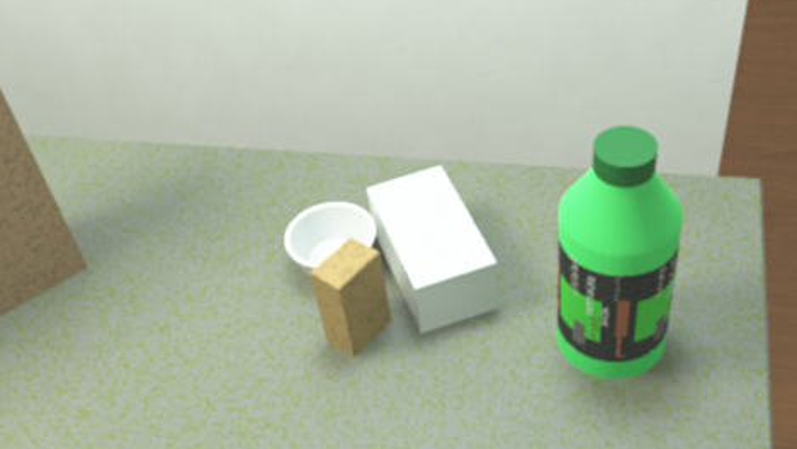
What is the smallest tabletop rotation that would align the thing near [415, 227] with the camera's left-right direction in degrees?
Approximately 71 degrees
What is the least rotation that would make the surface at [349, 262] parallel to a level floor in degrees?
Approximately 1 degree
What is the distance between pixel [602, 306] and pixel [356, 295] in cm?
Approximately 13.6 cm
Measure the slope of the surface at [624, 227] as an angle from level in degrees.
Approximately 58 degrees
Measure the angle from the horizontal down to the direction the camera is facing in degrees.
Approximately 44 degrees
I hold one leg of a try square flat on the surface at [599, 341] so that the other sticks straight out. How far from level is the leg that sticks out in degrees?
Approximately 0 degrees
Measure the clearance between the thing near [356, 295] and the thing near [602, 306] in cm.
Approximately 9.8 cm
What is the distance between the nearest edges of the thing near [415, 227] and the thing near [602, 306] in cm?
Approximately 3.7 cm
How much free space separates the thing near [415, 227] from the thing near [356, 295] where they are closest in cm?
Approximately 1.3 cm
